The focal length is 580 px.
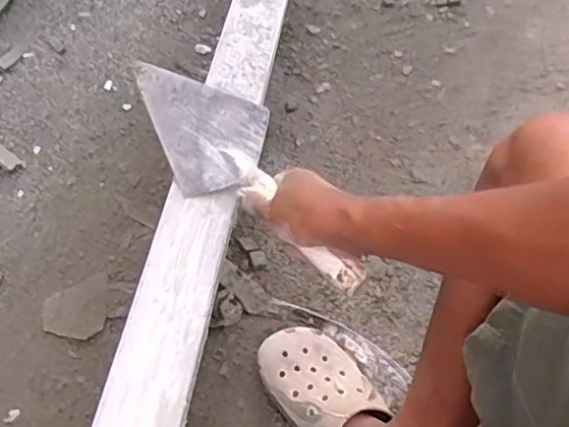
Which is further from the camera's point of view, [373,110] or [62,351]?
[373,110]

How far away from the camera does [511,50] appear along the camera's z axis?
1044 mm

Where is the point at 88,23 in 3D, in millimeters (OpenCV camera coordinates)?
(-362, -352, 1058)

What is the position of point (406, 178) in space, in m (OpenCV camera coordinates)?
(0.191, -0.055, 0.914)

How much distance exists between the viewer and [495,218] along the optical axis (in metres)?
0.387

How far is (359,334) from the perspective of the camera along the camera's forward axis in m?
0.791

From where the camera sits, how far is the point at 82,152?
90.2cm

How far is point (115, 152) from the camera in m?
0.911

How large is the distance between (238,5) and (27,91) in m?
0.393

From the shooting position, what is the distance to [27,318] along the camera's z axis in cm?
75.9

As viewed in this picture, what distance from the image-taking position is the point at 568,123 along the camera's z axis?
50.4 centimetres

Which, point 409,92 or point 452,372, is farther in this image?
point 409,92

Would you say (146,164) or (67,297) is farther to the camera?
(146,164)

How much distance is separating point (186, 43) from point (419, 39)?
0.427 metres

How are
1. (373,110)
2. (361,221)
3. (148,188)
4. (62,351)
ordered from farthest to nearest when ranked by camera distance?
(373,110)
(148,188)
(62,351)
(361,221)

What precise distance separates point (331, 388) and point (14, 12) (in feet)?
2.782

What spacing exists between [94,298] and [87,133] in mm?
290

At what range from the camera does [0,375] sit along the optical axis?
71.9cm

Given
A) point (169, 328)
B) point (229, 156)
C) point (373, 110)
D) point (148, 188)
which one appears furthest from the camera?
point (373, 110)

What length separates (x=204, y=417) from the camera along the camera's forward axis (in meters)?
0.717

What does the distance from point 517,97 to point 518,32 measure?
6.10 inches

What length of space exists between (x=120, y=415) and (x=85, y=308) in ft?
0.960

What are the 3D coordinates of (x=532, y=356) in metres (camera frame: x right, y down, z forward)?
(0.195, 0.112, 0.461)
